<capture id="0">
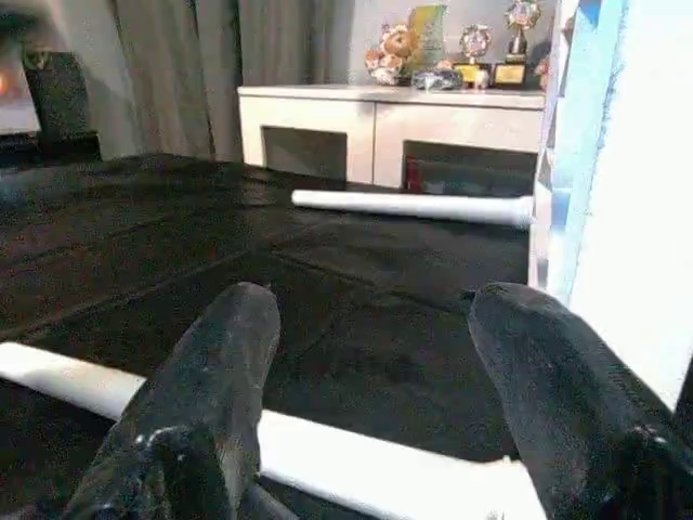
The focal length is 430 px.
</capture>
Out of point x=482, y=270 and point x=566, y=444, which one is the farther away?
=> point x=482, y=270
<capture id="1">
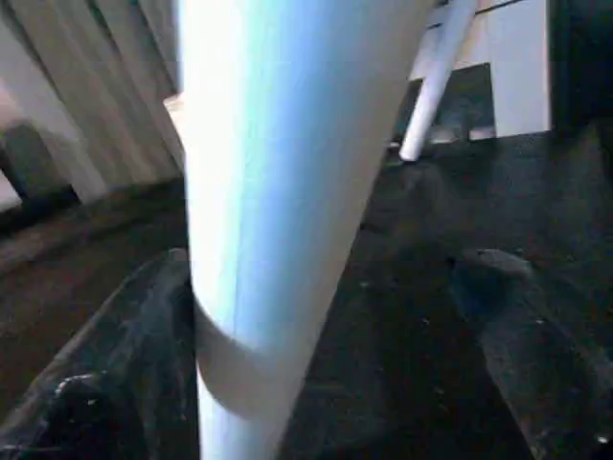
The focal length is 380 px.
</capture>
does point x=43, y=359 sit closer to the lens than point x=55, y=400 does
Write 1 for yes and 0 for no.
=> 0
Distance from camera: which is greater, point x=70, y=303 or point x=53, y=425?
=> point x=70, y=303
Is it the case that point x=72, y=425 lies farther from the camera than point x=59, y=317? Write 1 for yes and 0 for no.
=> 0
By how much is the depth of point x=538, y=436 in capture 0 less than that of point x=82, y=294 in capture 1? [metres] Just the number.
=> 0.375
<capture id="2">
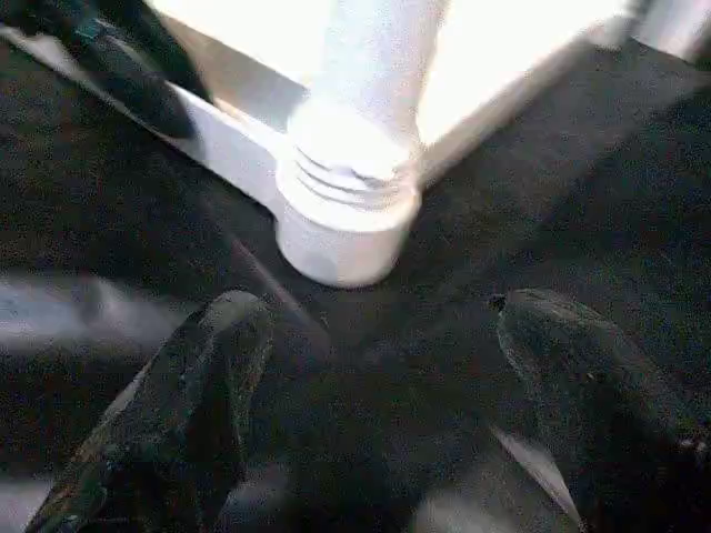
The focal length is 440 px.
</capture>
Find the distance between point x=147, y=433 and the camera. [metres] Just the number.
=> 0.057
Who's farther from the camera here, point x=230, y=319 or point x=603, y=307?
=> point x=603, y=307
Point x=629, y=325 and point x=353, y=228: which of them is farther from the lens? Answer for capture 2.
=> point x=629, y=325
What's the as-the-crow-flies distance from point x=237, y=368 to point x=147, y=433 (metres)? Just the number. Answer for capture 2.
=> 0.023
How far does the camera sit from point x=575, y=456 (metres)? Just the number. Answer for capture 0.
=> 0.066
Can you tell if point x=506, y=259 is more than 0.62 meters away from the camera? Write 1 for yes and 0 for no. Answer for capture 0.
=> 0
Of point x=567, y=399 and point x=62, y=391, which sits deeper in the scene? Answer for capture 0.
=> point x=62, y=391
